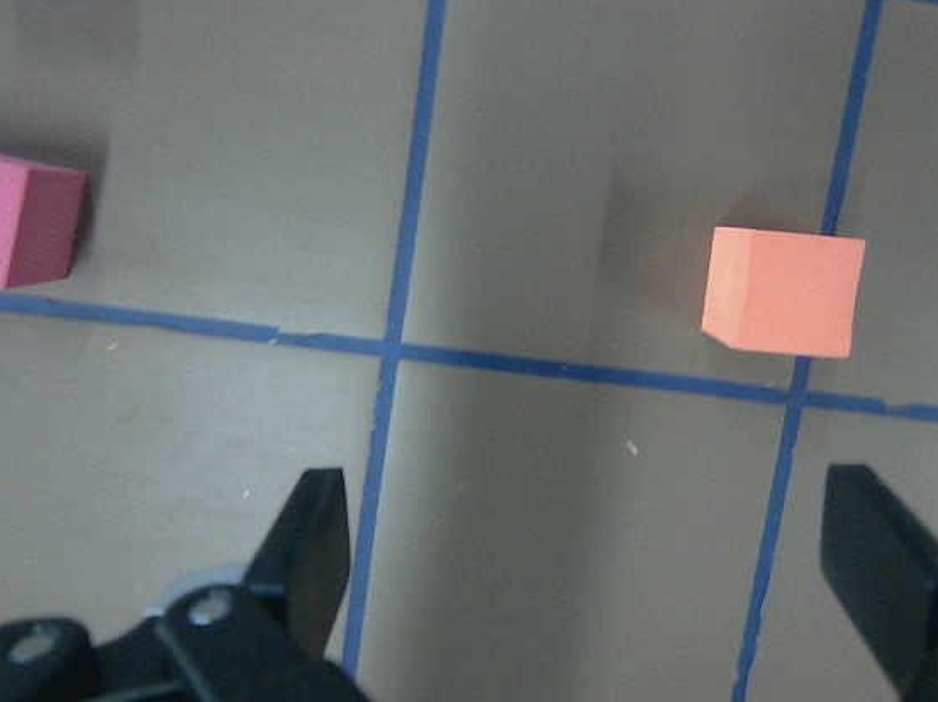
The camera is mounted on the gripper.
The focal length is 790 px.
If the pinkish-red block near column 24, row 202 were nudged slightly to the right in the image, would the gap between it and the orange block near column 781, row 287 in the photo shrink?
yes
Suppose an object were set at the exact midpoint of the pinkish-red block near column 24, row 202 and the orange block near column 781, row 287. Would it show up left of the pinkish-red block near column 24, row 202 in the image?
no
